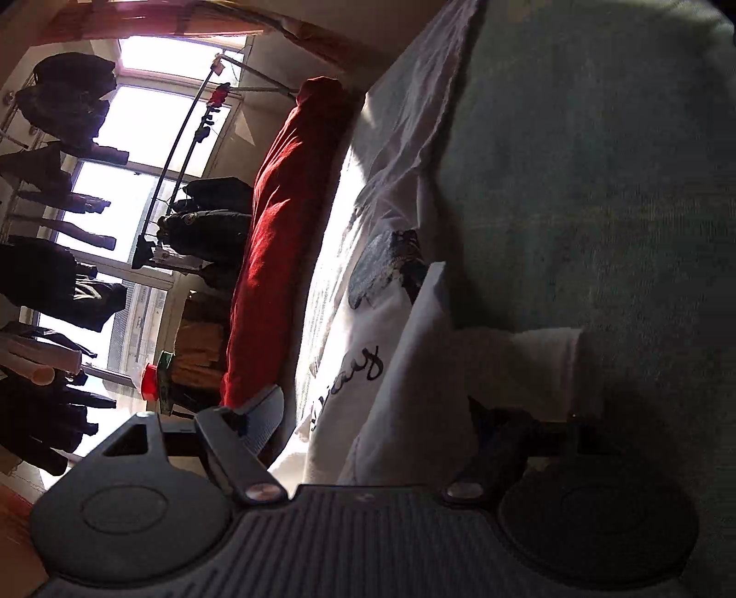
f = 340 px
- How far back is the spot at pixel (190,164) relative to the spot at pixel (203,341), as seen by the camera in m?
= 0.51
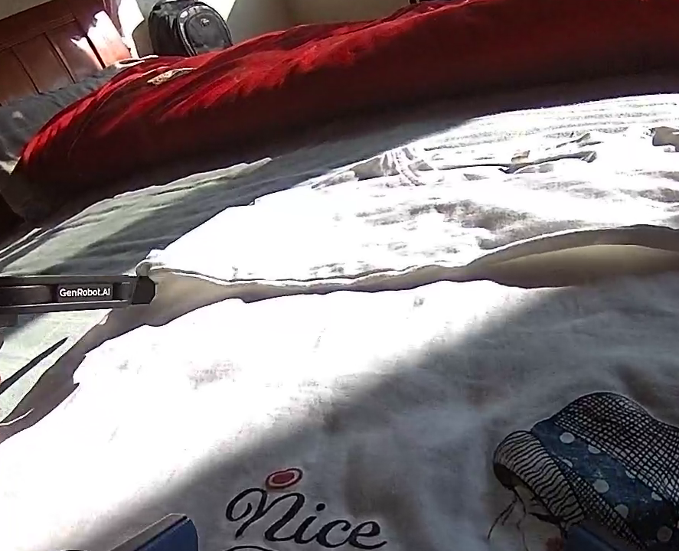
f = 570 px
- How far back is the spot at pixel (158,10) relative to the spot at pixel (313,103), as seen by the camera in m?
= 1.13
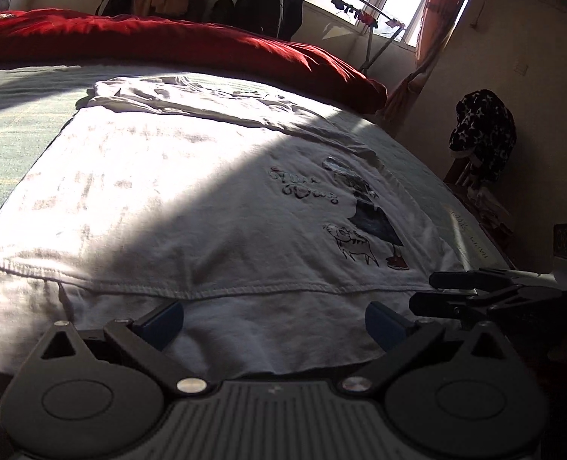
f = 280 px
- How far back is the spot at pixel (238,286) relative to the spot at pixel (160,371), as seen by the camera in m?
= 0.10
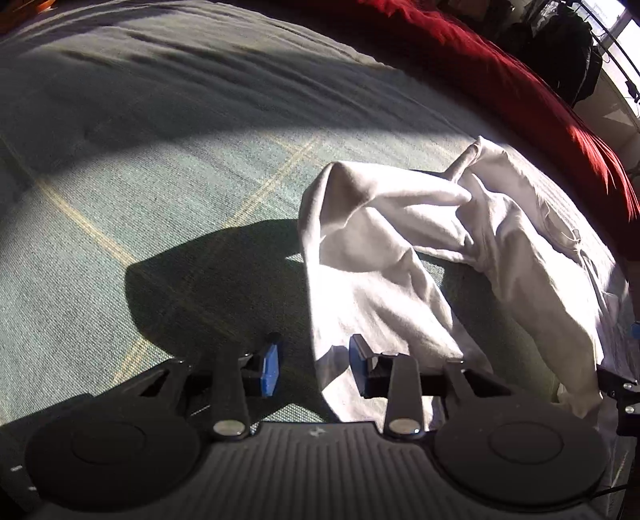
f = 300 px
- How far back is the spot at pixel (538,151) relative to the spot at pixel (103,305), as seen by the camera in m?
= 0.35
